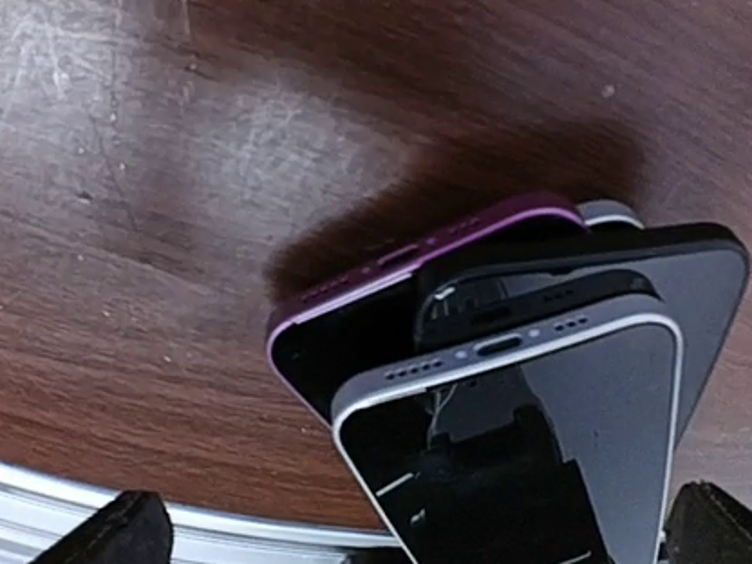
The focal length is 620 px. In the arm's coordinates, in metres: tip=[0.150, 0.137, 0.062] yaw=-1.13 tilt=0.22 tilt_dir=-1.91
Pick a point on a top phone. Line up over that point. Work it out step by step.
Top phone: at (526, 465)
Going straight down, the gripper lands at: (398, 432)
Gap right in the picture ≈ 0.027 m
Gap up in the picture ≈ -0.020 m
Picture right, in the arm's axes = (cos(yaw), sin(yaw)) = (cos(-1.13), sin(-1.13)) = (0.427, -0.904)
Picture up, in the arm's axes = (-sin(yaw), cos(yaw)) = (0.904, 0.427)
Move = gap right · picture right + gap up · picture up = 0.027 · (0.427, -0.904) + (-0.020) · (0.904, 0.427) = (-0.007, -0.033) m
Target = tip + move = (0.150, 0.137) + (-0.007, -0.033) = (0.143, 0.104) m
Distance to move = √((-0.007)² + (-0.033)²) = 0.034 m
Lined up already (within 0.02 m)? 0.034 ≥ 0.02, so no
